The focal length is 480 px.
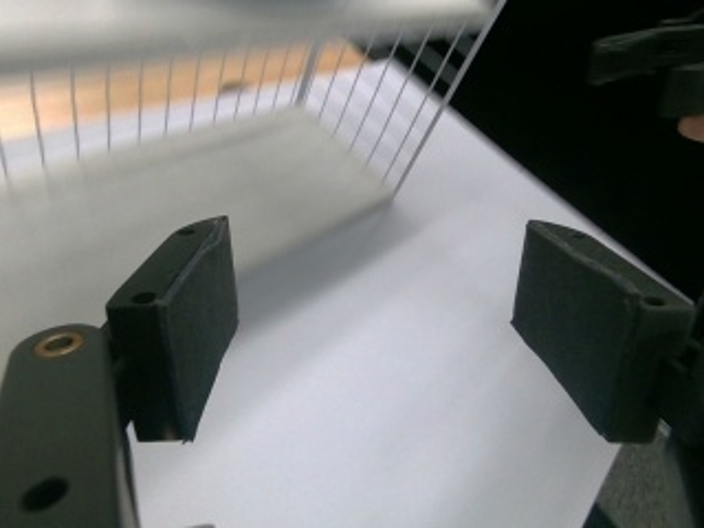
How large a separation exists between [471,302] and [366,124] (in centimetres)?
25.2

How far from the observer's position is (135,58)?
0.569 feet

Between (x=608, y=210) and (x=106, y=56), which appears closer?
(x=106, y=56)

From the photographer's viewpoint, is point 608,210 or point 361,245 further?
point 608,210

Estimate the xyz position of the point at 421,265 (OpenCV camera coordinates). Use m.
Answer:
(0.064, 0.001, 0.444)

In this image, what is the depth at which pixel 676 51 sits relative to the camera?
0.929 feet

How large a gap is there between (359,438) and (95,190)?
0.852 ft

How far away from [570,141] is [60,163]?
61.1 cm

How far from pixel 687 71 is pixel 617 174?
47.0 cm

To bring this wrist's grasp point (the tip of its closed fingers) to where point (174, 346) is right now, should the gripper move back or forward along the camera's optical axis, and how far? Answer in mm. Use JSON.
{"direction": "back", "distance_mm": 38}

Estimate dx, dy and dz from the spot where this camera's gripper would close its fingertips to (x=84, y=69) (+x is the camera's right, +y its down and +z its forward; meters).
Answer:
(-0.101, -0.069, 0.051)

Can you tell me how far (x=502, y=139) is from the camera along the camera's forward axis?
28.08 inches

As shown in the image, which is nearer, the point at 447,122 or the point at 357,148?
the point at 357,148

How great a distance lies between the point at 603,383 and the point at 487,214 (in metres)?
0.473

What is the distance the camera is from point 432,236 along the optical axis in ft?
1.560

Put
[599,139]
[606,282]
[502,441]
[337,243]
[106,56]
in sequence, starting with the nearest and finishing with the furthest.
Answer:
[606,282]
[106,56]
[502,441]
[337,243]
[599,139]

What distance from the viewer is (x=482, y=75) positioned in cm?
68.9

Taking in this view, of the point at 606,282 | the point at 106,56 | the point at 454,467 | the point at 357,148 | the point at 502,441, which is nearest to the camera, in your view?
the point at 606,282

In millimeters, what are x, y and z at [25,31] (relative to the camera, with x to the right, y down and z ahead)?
(-102, -73, 147)

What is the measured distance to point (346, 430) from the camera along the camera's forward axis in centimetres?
31.7

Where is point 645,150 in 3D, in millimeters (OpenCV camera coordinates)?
(376, -145, 612)

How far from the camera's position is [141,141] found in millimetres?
395

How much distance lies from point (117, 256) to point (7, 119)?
0.158m

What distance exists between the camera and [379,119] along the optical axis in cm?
57.9

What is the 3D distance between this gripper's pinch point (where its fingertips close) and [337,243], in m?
0.313

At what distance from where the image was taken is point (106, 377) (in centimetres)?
6.2

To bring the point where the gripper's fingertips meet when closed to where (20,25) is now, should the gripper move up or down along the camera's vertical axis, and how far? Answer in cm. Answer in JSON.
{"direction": "up", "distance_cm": 7.8}
